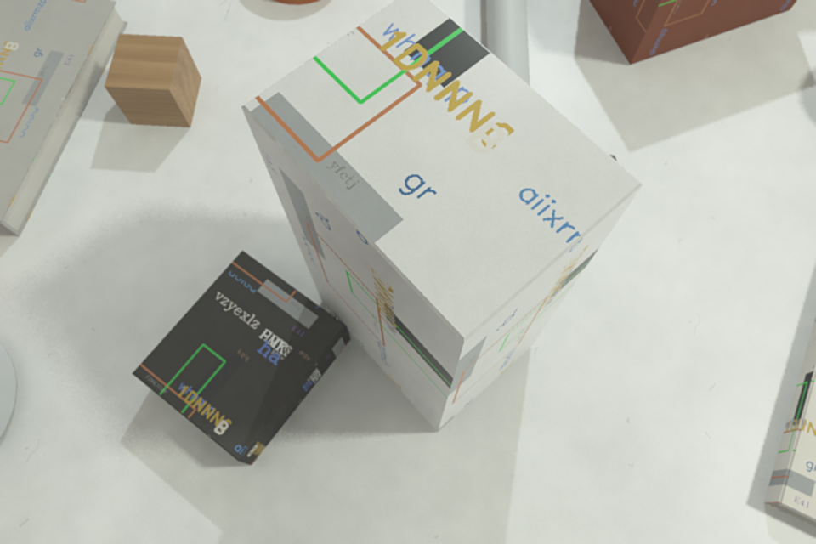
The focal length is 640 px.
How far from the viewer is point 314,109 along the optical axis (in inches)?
7.18

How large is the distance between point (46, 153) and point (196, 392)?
0.180m

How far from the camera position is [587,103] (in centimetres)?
39.2

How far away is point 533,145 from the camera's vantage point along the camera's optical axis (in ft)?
0.582

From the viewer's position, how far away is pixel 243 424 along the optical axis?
296 millimetres

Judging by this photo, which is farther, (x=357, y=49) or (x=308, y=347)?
(x=308, y=347)

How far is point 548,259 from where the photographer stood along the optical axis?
0.165 metres

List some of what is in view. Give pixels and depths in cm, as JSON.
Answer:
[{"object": "cube", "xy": [154, 80], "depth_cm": 35.6}]

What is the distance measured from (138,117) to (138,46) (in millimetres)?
41

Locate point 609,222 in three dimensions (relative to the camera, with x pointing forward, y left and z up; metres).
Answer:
(0.182, -0.057, 0.014)

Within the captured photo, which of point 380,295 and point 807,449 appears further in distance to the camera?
point 807,449

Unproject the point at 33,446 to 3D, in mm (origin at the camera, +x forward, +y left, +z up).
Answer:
(321, 187, -87)

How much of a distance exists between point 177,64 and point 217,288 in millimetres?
137

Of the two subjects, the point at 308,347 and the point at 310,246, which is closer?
the point at 310,246

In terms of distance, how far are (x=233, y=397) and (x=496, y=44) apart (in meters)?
0.249

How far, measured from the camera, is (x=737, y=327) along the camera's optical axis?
13.42 inches

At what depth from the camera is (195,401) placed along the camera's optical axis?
0.985ft

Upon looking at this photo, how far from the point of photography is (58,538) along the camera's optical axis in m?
0.306
